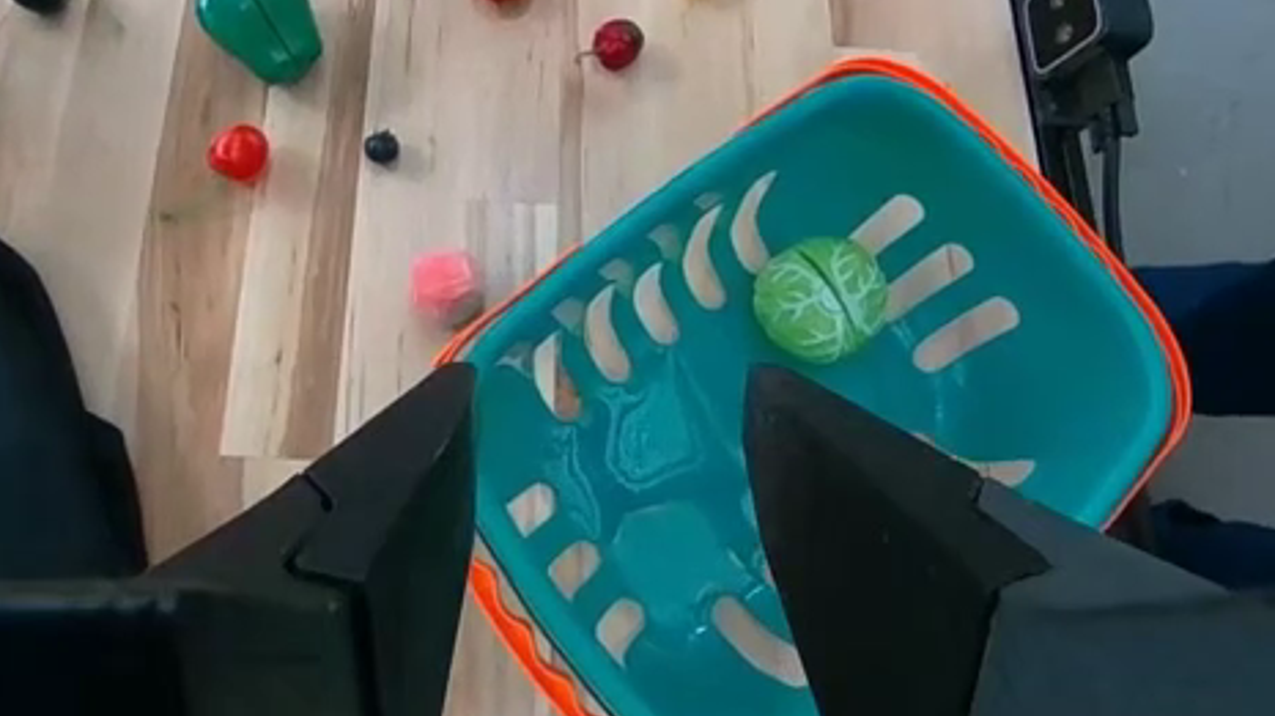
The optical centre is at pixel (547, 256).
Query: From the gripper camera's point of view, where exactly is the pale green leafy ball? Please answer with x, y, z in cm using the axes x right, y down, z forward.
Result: (11.1, 1.3, 35.6)
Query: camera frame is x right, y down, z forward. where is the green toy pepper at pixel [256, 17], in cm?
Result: (-12.1, -9.9, 37.1)
